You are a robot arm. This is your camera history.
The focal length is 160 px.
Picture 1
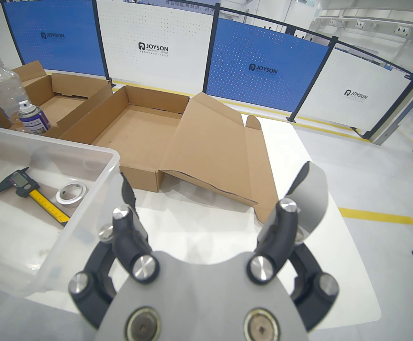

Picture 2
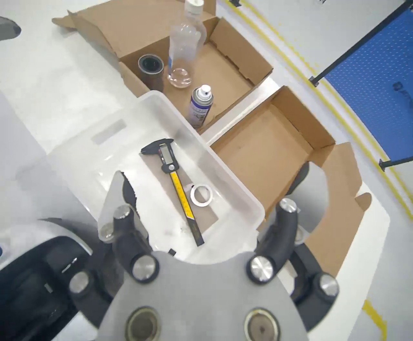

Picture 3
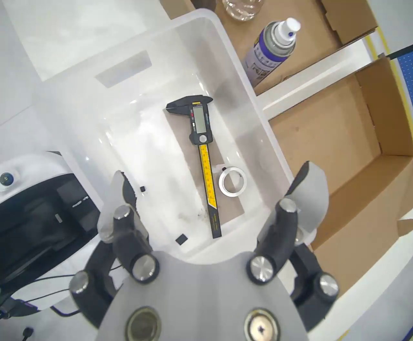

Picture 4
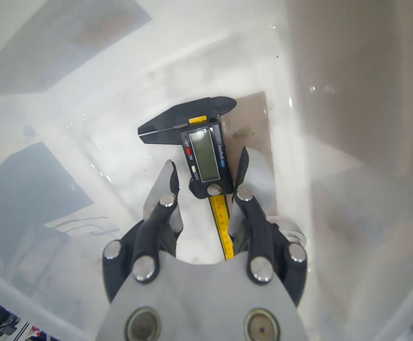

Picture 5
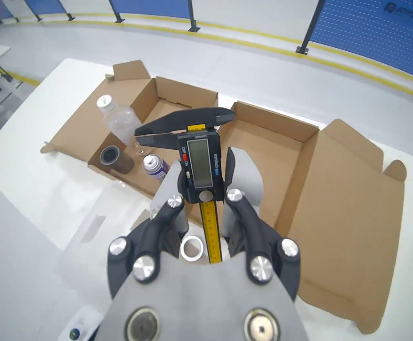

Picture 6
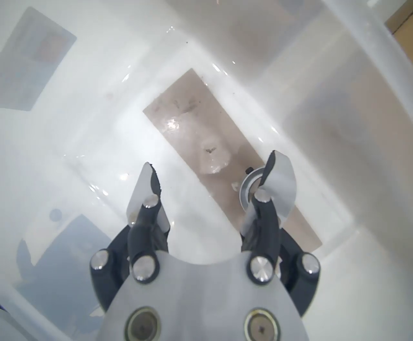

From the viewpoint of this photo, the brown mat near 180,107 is 0.14 m away.
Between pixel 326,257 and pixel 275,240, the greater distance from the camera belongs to pixel 326,257.
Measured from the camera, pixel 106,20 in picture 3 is 0.21 m away.
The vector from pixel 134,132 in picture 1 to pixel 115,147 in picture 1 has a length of 0.07 m.
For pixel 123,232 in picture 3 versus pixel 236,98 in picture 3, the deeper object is pixel 236,98 in picture 3.
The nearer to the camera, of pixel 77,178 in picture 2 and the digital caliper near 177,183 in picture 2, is pixel 77,178 in picture 2.
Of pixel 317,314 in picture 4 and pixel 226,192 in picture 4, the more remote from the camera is pixel 317,314 in picture 4.
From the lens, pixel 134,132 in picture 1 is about 0.43 m away.
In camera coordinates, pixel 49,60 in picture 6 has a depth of 0.08 m.
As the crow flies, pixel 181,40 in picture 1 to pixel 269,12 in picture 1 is 1.34 m.
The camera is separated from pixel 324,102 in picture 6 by 0.13 m.
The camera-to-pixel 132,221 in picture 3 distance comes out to 0.08 m.
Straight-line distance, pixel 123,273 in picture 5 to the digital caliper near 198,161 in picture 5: 0.07 m.
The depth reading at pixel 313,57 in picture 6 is 0.13 m.
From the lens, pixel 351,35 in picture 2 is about 1.42 m away.
